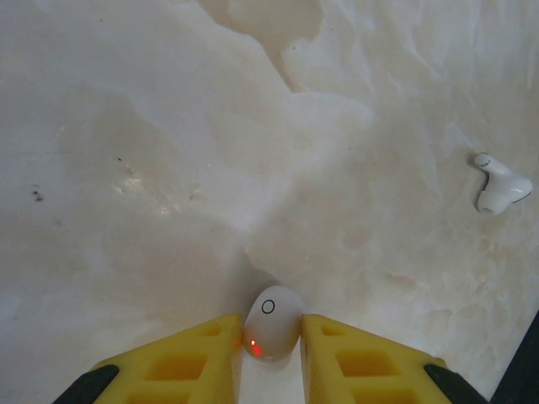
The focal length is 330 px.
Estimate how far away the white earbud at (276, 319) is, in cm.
9.3
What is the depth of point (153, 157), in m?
0.078
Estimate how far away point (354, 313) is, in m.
0.124
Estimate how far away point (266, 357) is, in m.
0.091
